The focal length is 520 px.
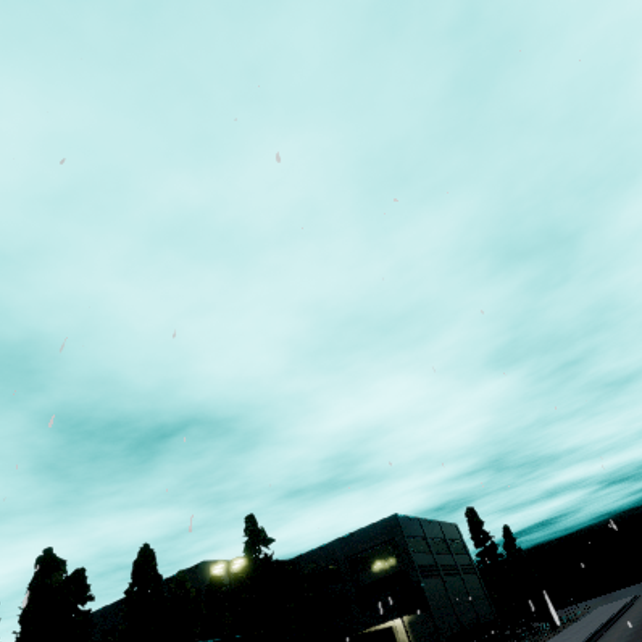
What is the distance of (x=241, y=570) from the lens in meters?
43.0

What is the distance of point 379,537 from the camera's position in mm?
64557

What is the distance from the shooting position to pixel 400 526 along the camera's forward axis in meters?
63.9

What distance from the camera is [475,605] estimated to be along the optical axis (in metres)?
72.4

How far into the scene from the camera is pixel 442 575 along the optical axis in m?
67.8

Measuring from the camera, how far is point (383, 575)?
63.0 m

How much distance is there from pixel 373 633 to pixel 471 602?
48.8m

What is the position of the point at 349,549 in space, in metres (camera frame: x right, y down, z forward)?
(2.95, 27.20, 65.88)

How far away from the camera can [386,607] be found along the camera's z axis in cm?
6176

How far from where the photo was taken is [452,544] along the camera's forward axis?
7833 centimetres

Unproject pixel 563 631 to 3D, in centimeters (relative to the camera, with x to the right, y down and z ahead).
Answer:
(2409, 3089, 5721)

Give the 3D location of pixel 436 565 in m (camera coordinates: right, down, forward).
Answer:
(13.74, 29.66, 68.06)

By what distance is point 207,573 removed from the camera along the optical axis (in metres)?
55.7
